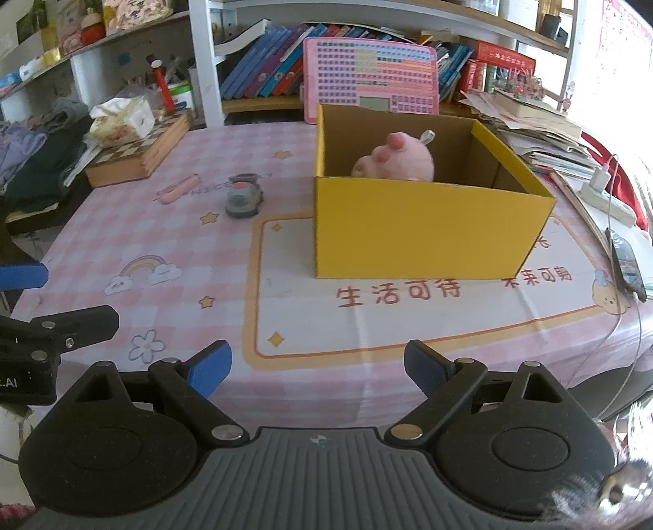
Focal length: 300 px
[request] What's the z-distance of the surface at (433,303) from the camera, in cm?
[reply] Somewhere near 29.1 cm.
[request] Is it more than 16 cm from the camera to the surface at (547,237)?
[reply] yes
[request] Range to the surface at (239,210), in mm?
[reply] Depth: 371 mm.
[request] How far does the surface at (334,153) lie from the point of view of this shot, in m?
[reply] 0.423 m, roughly.
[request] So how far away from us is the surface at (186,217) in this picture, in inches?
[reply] About 15.4 in from the camera.
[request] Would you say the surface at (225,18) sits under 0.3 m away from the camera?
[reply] no
